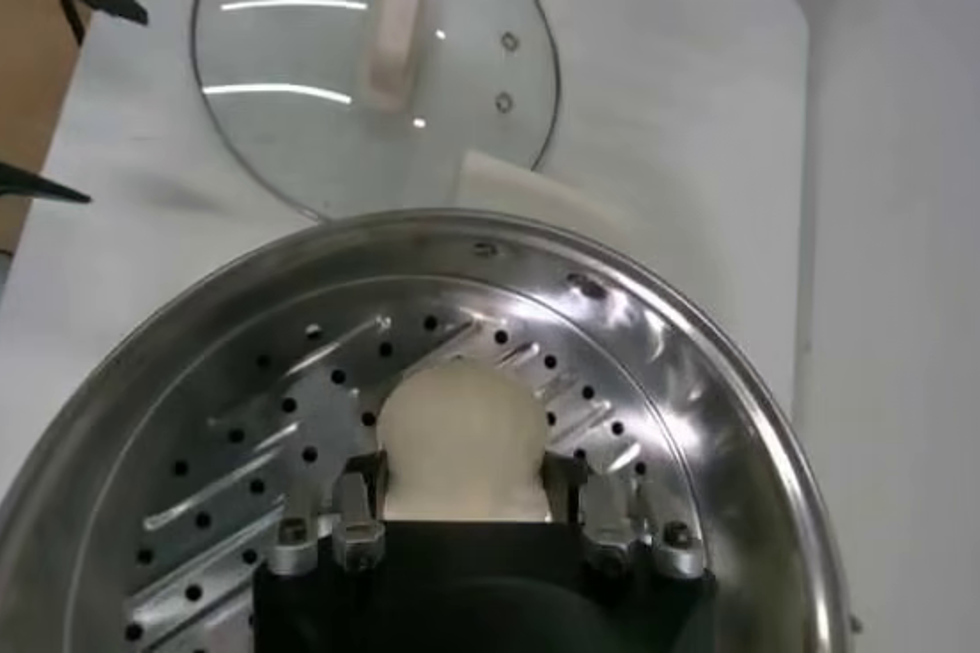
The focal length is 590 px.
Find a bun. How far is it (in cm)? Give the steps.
Pixel: (458, 435)
Opposite edges: (379, 439), (547, 439)
Span in pixels = 547 − 379 = 168 px
True span ≈ 6.6 cm
Depth = focal length × true span ÷ span in pixels = 590 × 6.6 ÷ 168 = 23.2 cm
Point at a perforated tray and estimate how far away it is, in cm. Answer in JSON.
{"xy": [290, 417], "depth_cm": 25.8}
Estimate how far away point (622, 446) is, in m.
0.284
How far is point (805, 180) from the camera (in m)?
0.537
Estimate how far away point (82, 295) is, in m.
0.390
